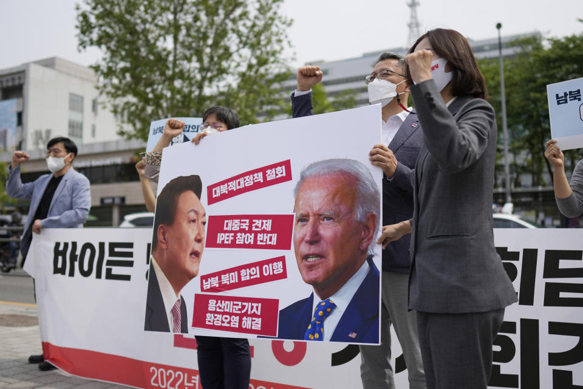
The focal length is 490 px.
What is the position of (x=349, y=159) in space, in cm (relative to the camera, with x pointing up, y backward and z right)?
(16, -227, 27)

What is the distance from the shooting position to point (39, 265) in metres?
4.54

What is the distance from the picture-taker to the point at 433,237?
5.45 feet

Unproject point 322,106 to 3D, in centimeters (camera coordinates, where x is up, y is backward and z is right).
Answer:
(486, -2738, 173)

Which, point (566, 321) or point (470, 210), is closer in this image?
point (470, 210)

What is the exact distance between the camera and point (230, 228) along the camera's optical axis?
8.73 feet

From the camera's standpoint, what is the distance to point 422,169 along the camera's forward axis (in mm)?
1816

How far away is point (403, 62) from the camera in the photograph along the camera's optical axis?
261 cm

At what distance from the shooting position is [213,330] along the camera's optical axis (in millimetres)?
2604

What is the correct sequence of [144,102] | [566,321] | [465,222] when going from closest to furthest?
[465,222]
[566,321]
[144,102]

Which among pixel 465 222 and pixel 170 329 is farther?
pixel 170 329

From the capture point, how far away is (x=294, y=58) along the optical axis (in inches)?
580

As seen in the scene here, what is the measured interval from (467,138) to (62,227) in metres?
4.10

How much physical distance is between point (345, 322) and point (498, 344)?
109 centimetres

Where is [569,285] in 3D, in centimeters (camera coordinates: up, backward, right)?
(-47, -258, 145)

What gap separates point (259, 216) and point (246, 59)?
1245 cm

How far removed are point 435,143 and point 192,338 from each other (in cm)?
262

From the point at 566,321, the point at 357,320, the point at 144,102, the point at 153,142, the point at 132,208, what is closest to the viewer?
the point at 357,320

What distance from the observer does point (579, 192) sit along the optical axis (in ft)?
9.75

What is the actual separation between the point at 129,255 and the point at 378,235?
252 cm

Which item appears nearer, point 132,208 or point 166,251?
point 166,251

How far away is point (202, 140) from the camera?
2.96 m

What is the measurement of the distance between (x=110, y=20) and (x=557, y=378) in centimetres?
1422
